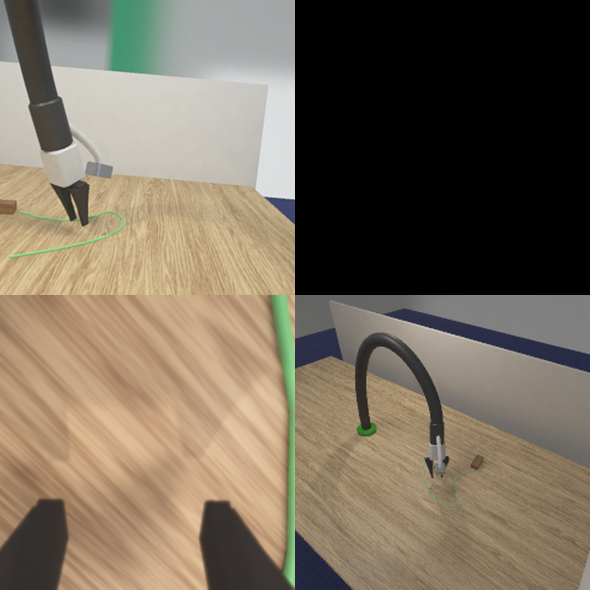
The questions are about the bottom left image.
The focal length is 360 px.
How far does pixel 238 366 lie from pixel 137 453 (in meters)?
0.035

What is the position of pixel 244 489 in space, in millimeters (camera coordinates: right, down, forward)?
(27, 13, 101)

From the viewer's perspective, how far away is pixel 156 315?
8.9 cm

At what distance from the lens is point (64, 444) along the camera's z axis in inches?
3.73

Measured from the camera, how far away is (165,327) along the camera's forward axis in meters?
0.090

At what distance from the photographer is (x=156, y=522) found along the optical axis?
0.332 feet

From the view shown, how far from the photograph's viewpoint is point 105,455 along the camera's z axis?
3.78 inches

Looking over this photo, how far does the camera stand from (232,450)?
9.8 centimetres

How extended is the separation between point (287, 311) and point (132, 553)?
0.248ft

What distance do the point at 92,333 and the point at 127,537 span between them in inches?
2.18

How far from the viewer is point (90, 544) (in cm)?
10.2

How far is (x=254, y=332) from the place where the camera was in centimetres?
9.1

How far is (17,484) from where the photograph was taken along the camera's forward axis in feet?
0.316

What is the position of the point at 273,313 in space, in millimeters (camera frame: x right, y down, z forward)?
(32, -32, 91)

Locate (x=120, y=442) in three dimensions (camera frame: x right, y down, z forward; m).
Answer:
(-0.007, 0.000, 0.096)
